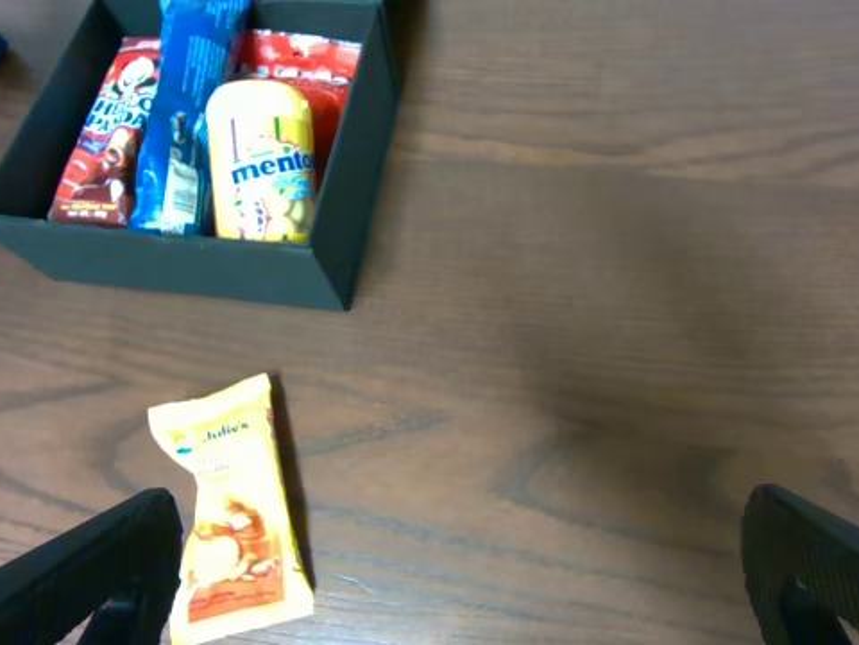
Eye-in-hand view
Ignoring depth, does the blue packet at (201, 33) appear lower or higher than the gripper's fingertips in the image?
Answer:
Higher
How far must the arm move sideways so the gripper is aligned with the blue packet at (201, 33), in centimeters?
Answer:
Left 15.1 centimeters
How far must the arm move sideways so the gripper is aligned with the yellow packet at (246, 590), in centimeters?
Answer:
Left 10.1 centimeters
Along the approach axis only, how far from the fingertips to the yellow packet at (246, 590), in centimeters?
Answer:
12.7 centimeters
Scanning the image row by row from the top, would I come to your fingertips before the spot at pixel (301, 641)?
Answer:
Yes
